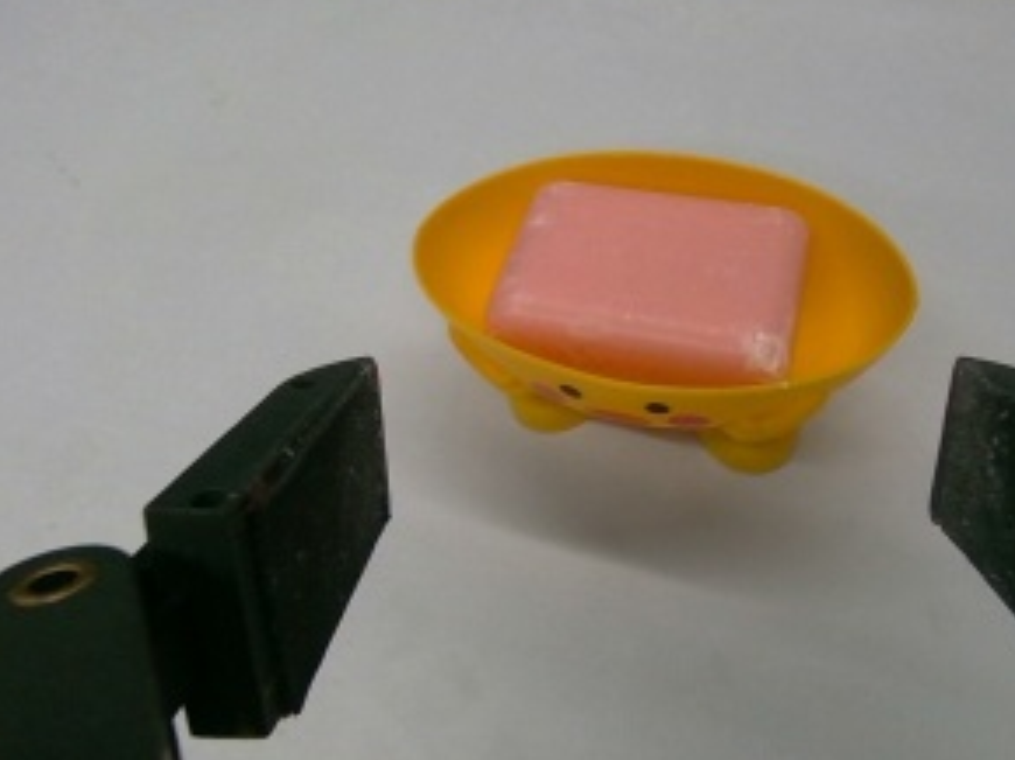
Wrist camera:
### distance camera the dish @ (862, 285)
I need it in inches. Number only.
7.6

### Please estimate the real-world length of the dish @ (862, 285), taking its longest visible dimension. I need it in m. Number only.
0.122

